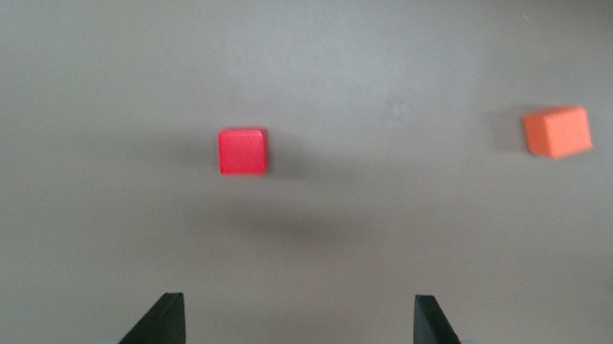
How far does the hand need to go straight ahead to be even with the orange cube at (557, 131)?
around 0.289 meters
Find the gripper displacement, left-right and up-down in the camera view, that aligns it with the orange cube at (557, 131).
right: 0.277 meters, up: 0.066 meters
